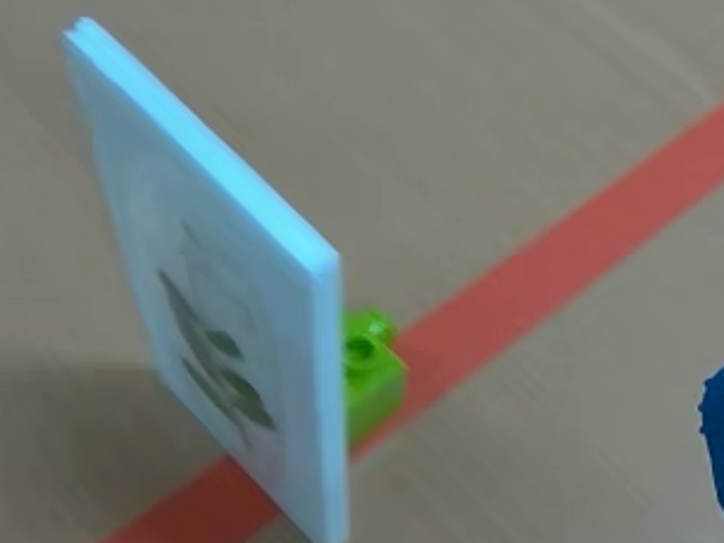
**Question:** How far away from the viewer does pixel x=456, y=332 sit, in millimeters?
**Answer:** Around 239mm

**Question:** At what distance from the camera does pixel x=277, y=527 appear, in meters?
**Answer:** Around 0.207m

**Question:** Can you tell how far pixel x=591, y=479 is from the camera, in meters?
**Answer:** Around 0.212m

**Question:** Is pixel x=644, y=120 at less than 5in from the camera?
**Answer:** No

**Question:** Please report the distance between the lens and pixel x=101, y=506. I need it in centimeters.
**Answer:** Around 21.0cm

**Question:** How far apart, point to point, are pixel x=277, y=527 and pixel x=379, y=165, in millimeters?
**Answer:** Around 114mm

